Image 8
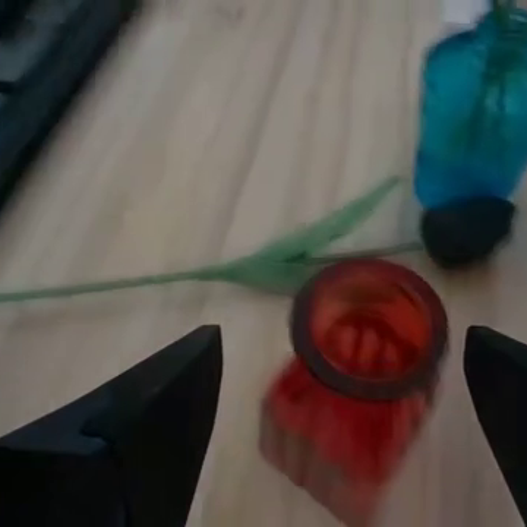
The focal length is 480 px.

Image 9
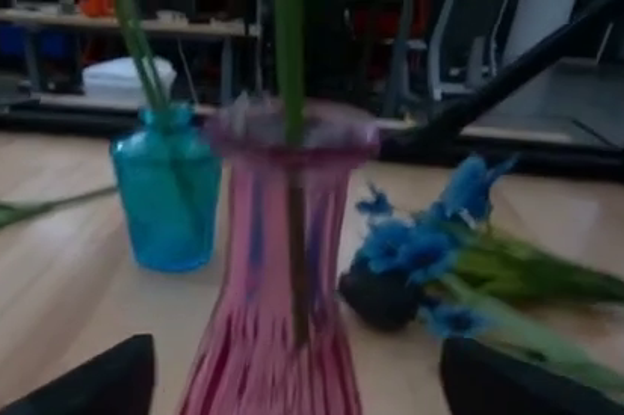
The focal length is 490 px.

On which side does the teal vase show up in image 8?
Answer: Right
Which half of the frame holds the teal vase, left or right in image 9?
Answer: Left
